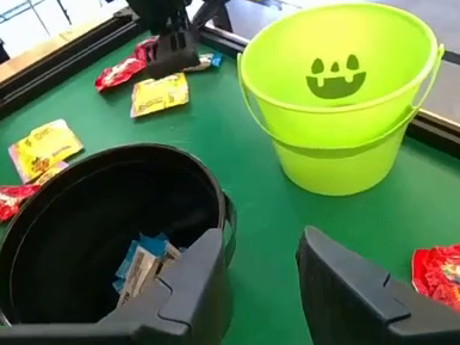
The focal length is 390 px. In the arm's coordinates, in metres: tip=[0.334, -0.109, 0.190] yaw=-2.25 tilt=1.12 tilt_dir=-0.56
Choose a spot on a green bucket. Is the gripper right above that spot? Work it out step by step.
Green bucket: at (336, 66)
Going straight down, the gripper lands: below the image
Gap right in the image ≈ 0.065 m
Gap up in the image ≈ 0.280 m
Image right, in the arm's axes = (cos(yaw), sin(yaw)) = (cos(-2.25), sin(-2.25)) = (-0.628, -0.778)
Image up, in the arm's axes = (-sin(yaw), cos(yaw)) = (0.778, -0.628)
Move = gap right × image right + gap up × image up = 0.065 × (-0.628, -0.778) + 0.280 × (0.778, -0.628) = (0.177, -0.226) m
Target = tip + move = (0.334, -0.109) + (0.177, -0.226) = (0.511, -0.335) m
Length of the move = √(0.177² + (-0.226)²) = 0.287 m
Lined up (within 0.02 m)? 0.287 ≥ 0.02, so no
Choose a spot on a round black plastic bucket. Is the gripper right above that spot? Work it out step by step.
Round black plastic bucket: at (141, 189)
Going straight down, the gripper lands: below the image
Gap right in the image ≈ -0.110 m
Gap up in the image ≈ 0.140 m
Image right, in the arm's axes = (cos(yaw), sin(yaw)) = (cos(-2.25), sin(-2.25)) = (-0.628, -0.778)
Image up, in the arm's axes = (-sin(yaw), cos(yaw)) = (0.778, -0.628)
Move = gap right × image right + gap up × image up = -0.110 × (-0.628, -0.778) + 0.140 × (0.778, -0.628) = (0.178, -0.002) m
Target = tip + move = (0.334, -0.109) + (0.178, -0.002) = (0.512, -0.111) m
Length of the move = √(0.178² + (-0.002)²) = 0.178 m
Lined up (within 0.02 m)? 0.178 ≥ 0.02, so no
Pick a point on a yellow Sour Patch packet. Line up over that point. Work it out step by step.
Yellow Sour Patch packet: at (159, 94)
Going straight down, the gripper lands: below the image
Gap right in the image ≈ -0.150 m
Gap up in the image ≈ 0.364 m
Image right, in the arm's axes = (cos(yaw), sin(yaw)) = (cos(-2.25), sin(-2.25)) = (-0.628, -0.778)
Image up, in the arm's axes = (-sin(yaw), cos(yaw)) = (0.778, -0.628)
Move = gap right × image right + gap up × image up = -0.150 × (-0.628, -0.778) + 0.364 × (0.778, -0.628) = (0.377, -0.112) m
Target = tip + move = (0.334, -0.109) + (0.377, -0.112) = (0.711, -0.221) m
Length of the move = √(0.377² + (-0.112)²) = 0.393 m
Lined up already (within 0.02 m)? 0.393 ≥ 0.02, so no
